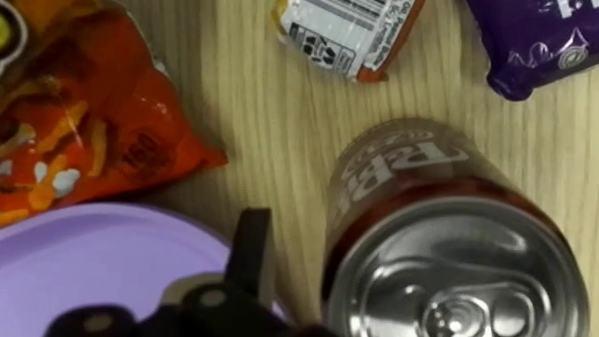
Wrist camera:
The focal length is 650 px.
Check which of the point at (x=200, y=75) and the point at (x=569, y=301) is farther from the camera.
The point at (x=200, y=75)
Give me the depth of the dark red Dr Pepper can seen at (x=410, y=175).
~0.159 m
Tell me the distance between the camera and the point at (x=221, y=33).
~0.226 m
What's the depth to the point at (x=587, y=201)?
~0.229 m
